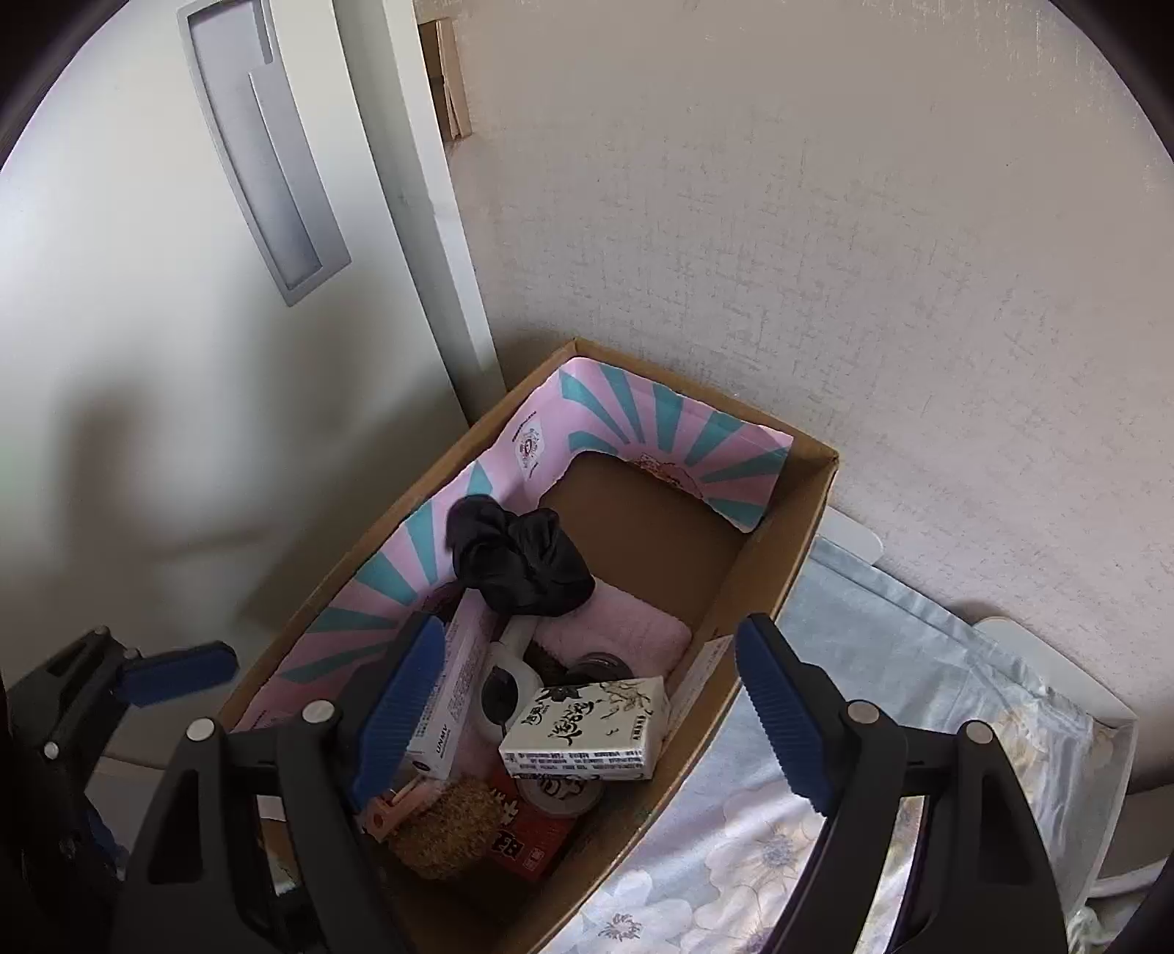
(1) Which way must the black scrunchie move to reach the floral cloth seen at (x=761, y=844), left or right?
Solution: right
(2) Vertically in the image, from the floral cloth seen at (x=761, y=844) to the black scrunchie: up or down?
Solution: up
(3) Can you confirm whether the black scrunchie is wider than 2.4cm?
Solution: yes
